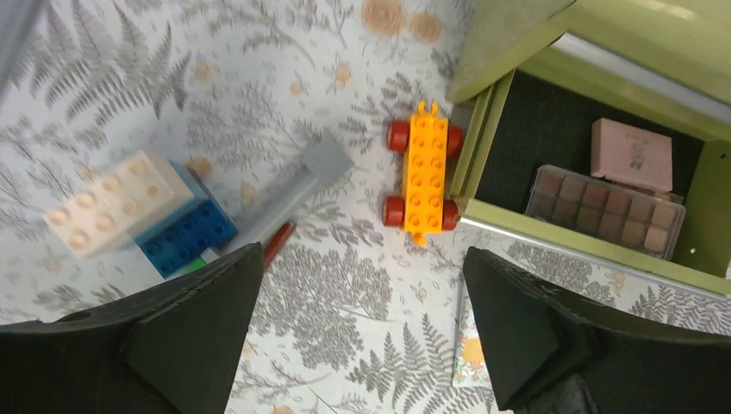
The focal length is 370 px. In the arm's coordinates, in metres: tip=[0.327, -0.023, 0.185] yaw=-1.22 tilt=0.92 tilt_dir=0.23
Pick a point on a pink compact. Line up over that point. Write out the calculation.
Pink compact: at (630, 150)
Spot straight below the gripper: (330, 240)
Gap right in the image ≈ 0.260 m
Gap up in the image ≈ 0.081 m
Image right, in the arm's axes = (cos(yaw), sin(yaw)) = (cos(-1.22), sin(-1.22)) = (0.344, -0.939)
Image up, in the arm's axes = (-sin(yaw), cos(yaw)) = (0.939, 0.344)
Move = gap right · image right + gap up · image up = 0.260 · (0.344, -0.939) + 0.081 · (0.939, 0.344) = (0.165, -0.216) m
Target = tip + move = (0.327, -0.023) + (0.165, -0.216) = (0.492, -0.239) m
Distance to move = √(0.165² + (-0.216)²) = 0.272 m
Lined up before moving (within 0.02 m)? 0.272 ≥ 0.02, so no
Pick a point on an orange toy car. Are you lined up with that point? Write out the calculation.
Orange toy car: at (417, 210)
Spot straight below the gripper: (330, 240)
Gap right in the image ≈ 0.068 m
Gap up in the image ≈ 0.025 m
Image right, in the arm's axes = (cos(yaw), sin(yaw)) = (cos(-1.22), sin(-1.22)) = (0.344, -0.939)
Image up, in the arm's axes = (-sin(yaw), cos(yaw)) = (0.939, 0.344)
Move = gap right · image right + gap up · image up = 0.068 · (0.344, -0.939) + 0.025 · (0.939, 0.344) = (0.047, -0.055) m
Target = tip + move = (0.327, -0.023) + (0.047, -0.055) = (0.374, -0.078) m
Distance to move = √(0.047² + (-0.055)²) = 0.072 m
Lined up (within 0.02 m)? 0.072 ≥ 0.02, so no
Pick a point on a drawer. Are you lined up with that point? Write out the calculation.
Drawer: at (528, 131)
Spot straight below the gripper: (330, 240)
Gap right in the image ≈ 0.172 m
Gap up in the image ≈ 0.097 m
Image right, in the arm's axes = (cos(yaw), sin(yaw)) = (cos(-1.22), sin(-1.22)) = (0.344, -0.939)
Image up, in the arm's axes = (-sin(yaw), cos(yaw)) = (0.939, 0.344)
Move = gap right · image right + gap up · image up = 0.172 · (0.344, -0.939) + 0.097 · (0.939, 0.344) = (0.150, -0.128) m
Target = tip + move = (0.327, -0.023) + (0.150, -0.128) = (0.477, -0.151) m
Distance to move = √(0.150² + (-0.128)²) = 0.197 m
Lined up (within 0.02 m)? 0.197 ≥ 0.02, so no
